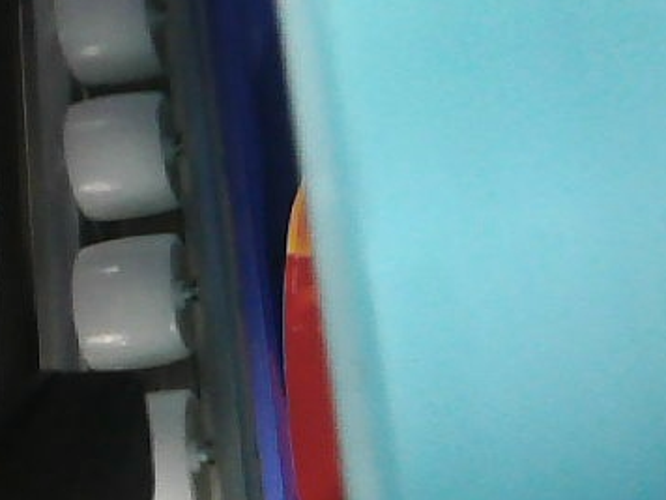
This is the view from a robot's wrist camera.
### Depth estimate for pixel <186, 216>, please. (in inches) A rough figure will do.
10 inches

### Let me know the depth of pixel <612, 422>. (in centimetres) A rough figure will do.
22 centimetres

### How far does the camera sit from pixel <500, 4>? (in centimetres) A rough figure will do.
23 centimetres

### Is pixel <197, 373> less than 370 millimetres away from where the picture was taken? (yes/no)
Yes

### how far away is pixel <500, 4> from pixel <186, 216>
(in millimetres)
99 millimetres

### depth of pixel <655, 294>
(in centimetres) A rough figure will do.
22 centimetres

